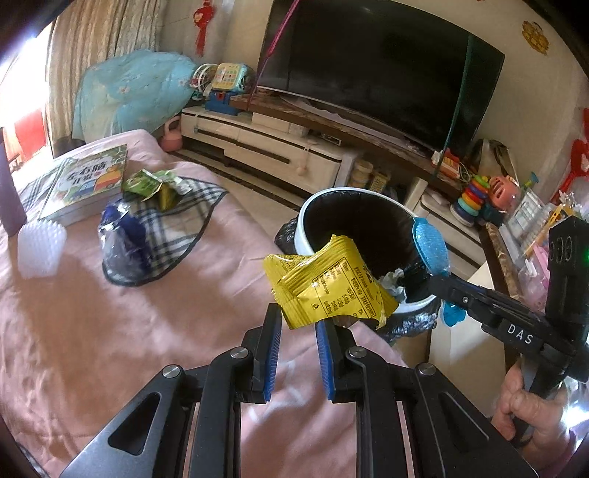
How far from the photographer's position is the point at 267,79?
3.364 ft

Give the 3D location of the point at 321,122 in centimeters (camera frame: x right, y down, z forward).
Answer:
(10.6, -56.2, 87.9)

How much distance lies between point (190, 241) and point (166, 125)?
143.8cm

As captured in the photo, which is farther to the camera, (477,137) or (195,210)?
(477,137)

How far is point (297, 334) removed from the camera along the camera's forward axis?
177 mm

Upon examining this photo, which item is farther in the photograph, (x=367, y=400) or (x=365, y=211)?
(x=365, y=211)

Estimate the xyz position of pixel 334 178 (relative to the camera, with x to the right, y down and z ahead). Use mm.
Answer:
(173, -336, 1005)

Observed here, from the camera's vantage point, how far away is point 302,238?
0.232m

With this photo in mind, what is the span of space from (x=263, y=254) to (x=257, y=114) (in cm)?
105.9

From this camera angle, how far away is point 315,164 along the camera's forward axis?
987mm

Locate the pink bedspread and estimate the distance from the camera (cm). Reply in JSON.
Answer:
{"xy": [110, 331], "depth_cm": 13.8}

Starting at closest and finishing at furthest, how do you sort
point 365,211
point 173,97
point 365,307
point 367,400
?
point 367,400
point 365,307
point 365,211
point 173,97

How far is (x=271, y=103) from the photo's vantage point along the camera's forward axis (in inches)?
38.65

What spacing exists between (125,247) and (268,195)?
1019 mm

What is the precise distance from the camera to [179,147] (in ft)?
4.251

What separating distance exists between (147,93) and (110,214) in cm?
143.1

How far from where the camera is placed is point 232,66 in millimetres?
971

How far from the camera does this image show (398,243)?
1.076 ft
